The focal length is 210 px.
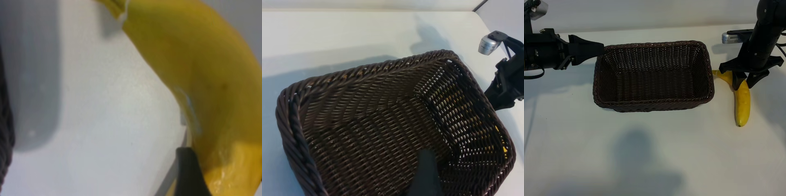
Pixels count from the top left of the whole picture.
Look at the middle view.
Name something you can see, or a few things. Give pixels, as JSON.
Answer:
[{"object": "basket", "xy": [290, 122]}]

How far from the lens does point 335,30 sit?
30.3 centimetres

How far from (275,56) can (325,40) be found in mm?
66

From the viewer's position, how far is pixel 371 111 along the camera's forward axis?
0.261 meters

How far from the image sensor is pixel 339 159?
221 millimetres

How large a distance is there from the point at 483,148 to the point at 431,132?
0.224ft

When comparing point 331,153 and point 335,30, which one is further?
point 335,30

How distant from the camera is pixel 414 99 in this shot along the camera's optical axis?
298mm

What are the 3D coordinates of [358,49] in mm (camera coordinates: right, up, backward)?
(-53, 62, -308)

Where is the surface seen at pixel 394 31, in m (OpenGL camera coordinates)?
(-0.003, 0.104, -0.359)

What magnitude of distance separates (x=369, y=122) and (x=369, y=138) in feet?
0.065

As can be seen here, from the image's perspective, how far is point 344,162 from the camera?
22.2 centimetres

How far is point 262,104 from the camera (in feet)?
0.734

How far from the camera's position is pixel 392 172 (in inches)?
9.49

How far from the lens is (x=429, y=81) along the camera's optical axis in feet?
0.937

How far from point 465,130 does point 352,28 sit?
0.718 feet

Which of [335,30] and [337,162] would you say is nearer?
[337,162]
